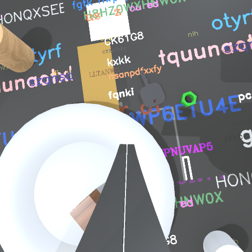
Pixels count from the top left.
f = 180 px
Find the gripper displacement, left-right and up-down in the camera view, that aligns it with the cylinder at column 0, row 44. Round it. 13 cm to the left; 5 cm up
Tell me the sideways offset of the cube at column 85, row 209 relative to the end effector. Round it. 5 cm to the left
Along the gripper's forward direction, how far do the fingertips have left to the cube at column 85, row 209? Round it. roughly 3 cm
